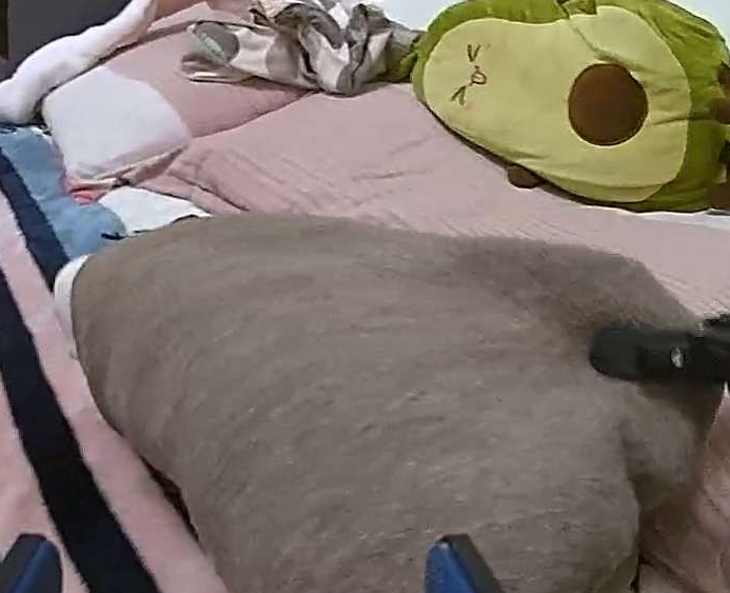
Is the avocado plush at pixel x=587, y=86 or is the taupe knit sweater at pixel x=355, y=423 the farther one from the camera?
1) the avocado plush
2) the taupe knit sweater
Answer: 1) the avocado plush
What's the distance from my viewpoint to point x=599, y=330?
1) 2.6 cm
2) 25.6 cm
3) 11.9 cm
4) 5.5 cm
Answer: 2) 25.6 cm
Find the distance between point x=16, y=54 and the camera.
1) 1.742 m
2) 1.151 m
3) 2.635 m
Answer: 2) 1.151 m
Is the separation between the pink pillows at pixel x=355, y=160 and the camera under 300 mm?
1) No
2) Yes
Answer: 1) No
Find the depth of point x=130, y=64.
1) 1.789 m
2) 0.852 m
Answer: 2) 0.852 m
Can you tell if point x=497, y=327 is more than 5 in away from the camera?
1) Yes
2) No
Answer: 1) Yes
